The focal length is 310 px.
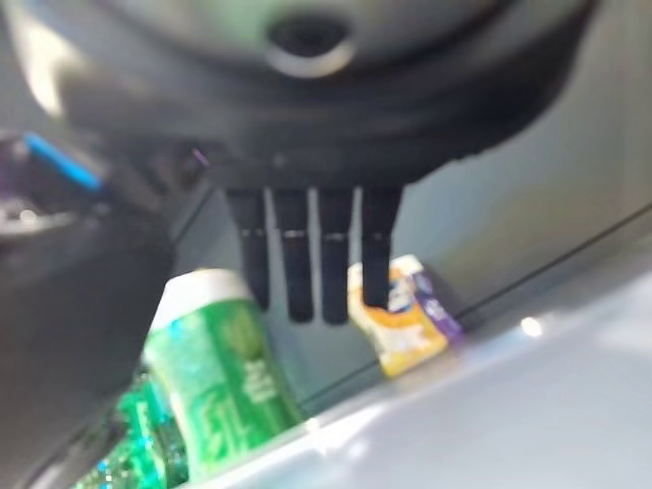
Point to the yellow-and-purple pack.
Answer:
[401,327]

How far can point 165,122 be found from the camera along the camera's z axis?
0.06 m

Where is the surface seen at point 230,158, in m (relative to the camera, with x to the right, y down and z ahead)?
(-0.022, -0.023, 0.073)

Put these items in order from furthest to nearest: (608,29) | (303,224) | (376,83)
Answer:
(608,29), (303,224), (376,83)

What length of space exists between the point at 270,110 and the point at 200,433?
0.10 m

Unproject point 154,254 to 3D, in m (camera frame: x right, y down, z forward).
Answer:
(-0.041, 0.000, 0.074)

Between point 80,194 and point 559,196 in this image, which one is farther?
point 559,196

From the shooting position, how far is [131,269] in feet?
0.23

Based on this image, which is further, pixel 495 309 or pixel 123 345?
pixel 495 309

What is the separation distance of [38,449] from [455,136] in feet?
0.39

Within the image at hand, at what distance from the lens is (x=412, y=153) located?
66 millimetres

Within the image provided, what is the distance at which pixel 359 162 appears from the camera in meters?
0.07

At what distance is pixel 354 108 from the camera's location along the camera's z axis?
0.170 feet

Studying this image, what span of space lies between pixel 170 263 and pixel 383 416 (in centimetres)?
6.3

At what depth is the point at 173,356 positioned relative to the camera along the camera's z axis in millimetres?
111

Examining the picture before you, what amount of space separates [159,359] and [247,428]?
0.04 metres

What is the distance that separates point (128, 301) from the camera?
7.5 cm

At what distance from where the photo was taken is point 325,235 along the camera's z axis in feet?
0.39
